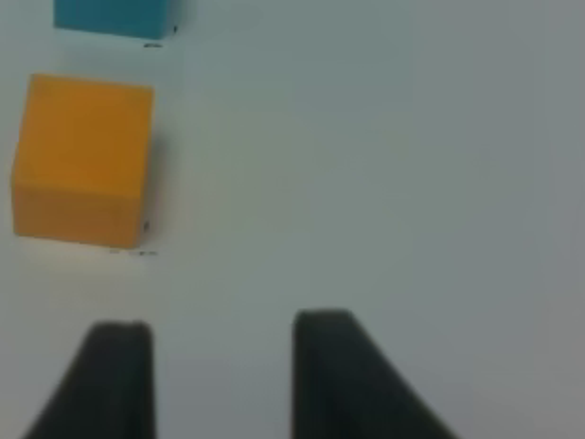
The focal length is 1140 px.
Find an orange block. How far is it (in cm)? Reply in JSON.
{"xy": [84, 137], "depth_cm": 35.5}
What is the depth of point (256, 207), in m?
0.387
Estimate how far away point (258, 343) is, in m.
0.359
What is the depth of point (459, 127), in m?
0.408
